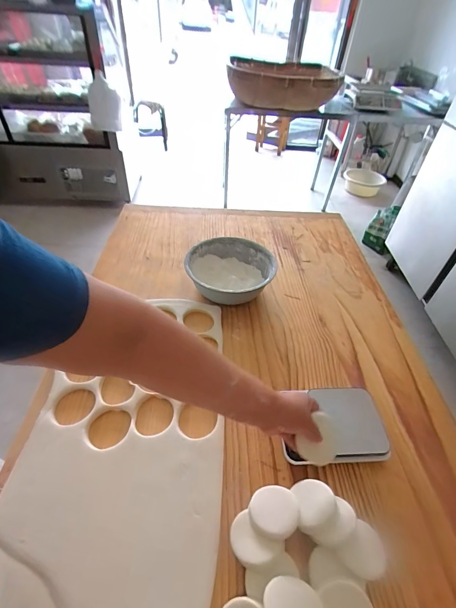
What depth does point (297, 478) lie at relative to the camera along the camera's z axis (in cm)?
49.2

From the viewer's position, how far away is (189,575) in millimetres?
397

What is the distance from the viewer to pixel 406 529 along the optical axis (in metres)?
0.45

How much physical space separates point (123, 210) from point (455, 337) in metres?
1.50

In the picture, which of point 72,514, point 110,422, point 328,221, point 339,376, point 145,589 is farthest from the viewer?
point 328,221

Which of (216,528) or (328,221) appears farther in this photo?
(328,221)

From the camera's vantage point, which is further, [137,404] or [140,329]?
[137,404]

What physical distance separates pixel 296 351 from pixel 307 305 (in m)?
0.17

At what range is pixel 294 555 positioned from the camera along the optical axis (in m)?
0.42

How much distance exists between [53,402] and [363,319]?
666 millimetres

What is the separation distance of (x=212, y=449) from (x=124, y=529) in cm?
15.8

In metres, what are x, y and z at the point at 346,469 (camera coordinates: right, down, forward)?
(0.189, 0.263, 0.500)

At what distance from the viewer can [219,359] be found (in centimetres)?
34.7

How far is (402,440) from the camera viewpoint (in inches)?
21.71

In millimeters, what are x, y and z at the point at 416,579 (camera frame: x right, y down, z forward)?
(247, 361, 411)

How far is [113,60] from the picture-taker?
5.373 ft

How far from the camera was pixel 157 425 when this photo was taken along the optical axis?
1.813ft

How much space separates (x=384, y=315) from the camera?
0.75m

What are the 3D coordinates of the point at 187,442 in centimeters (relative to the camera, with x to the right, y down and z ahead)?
(-6.6, 22.3, 50.7)

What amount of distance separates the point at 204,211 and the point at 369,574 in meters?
0.98

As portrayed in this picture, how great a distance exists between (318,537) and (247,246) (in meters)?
0.62

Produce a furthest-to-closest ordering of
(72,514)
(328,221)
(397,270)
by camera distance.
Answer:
(397,270), (328,221), (72,514)

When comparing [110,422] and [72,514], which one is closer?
[72,514]
